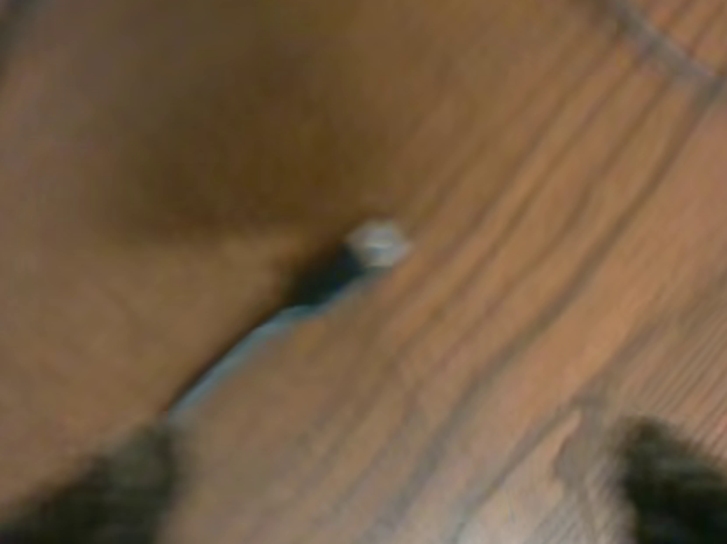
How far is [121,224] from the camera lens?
7.45 inches

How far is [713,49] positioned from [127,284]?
0.23 m

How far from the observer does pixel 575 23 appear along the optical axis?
0.677 ft

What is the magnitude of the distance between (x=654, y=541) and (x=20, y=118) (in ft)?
0.69

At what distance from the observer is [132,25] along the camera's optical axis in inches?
7.69

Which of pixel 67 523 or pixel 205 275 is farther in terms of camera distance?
pixel 205 275

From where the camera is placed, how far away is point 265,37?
19.8cm

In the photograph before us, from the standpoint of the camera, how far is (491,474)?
19.0 centimetres

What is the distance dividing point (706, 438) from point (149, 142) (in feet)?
0.72

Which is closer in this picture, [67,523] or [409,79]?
[67,523]

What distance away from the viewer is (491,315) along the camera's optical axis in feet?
0.64

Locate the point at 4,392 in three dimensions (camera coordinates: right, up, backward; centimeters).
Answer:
(-11.3, -3.8, -18.2)

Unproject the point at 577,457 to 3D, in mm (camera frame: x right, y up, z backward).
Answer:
(74, -64, -192)

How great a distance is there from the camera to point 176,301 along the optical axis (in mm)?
188

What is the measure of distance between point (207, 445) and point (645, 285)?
160mm

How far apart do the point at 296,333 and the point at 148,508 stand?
10.7 cm

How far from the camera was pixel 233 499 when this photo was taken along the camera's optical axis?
0.18 metres

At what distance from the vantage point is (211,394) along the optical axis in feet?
0.61

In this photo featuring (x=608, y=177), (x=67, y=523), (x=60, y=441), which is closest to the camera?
(x=67, y=523)

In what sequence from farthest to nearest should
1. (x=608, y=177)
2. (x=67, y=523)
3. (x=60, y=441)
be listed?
(x=608, y=177) → (x=60, y=441) → (x=67, y=523)

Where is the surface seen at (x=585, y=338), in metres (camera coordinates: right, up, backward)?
(0.078, -0.023, -0.196)

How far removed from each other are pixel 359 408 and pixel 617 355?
9.2 cm

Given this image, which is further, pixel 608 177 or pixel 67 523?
pixel 608 177
